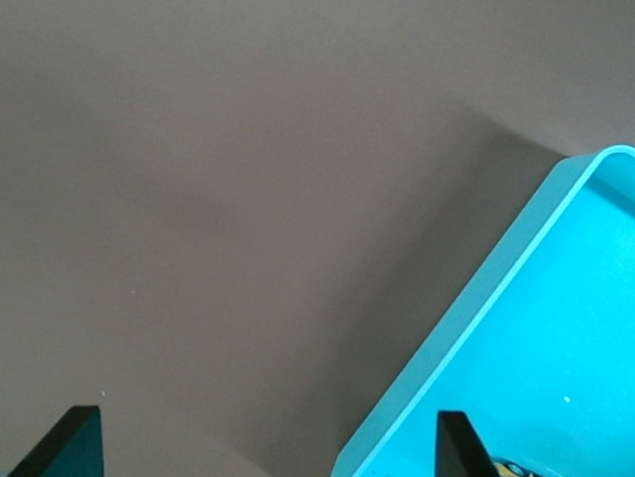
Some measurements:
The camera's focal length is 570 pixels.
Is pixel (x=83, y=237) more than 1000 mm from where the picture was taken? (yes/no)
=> No.
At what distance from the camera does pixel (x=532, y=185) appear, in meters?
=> Approximately 0.407 m.
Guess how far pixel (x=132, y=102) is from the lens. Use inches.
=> Approximately 17.2 in.
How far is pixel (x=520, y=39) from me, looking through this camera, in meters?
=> Approximately 0.390 m.
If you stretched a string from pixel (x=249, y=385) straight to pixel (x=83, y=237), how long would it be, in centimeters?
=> Approximately 18.0 cm.
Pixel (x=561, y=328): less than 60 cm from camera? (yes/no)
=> Yes.
